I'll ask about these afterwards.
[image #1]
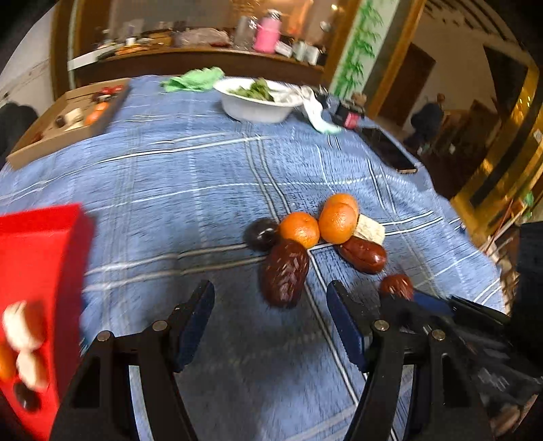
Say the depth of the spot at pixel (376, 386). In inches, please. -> 1.7 in
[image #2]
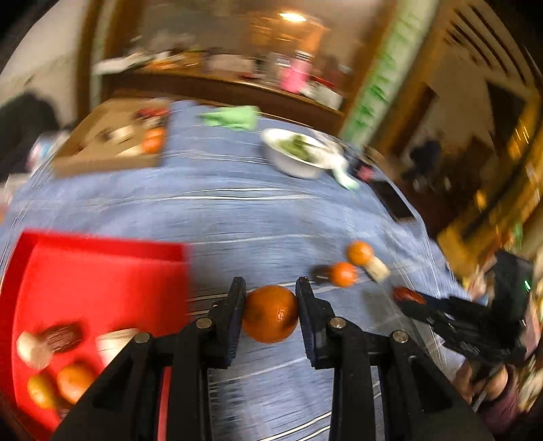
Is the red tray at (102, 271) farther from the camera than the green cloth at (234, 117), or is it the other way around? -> the green cloth
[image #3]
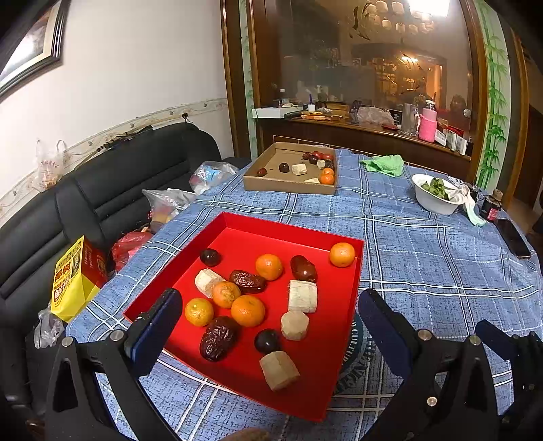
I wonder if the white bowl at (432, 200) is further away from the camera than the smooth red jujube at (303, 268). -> yep
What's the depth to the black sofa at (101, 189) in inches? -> 30.2 in
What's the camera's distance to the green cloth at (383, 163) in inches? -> 21.8 in
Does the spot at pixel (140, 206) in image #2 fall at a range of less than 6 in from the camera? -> nope
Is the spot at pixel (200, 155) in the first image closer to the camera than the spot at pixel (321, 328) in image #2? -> nope
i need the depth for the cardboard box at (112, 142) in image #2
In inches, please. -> 11.8 in
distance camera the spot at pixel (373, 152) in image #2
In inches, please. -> 18.3 in
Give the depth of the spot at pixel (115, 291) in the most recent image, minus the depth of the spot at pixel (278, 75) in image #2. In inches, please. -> -17.1 in
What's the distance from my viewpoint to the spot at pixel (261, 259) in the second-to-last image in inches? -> 9.8 in
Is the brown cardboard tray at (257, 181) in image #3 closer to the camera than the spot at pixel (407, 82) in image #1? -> yep
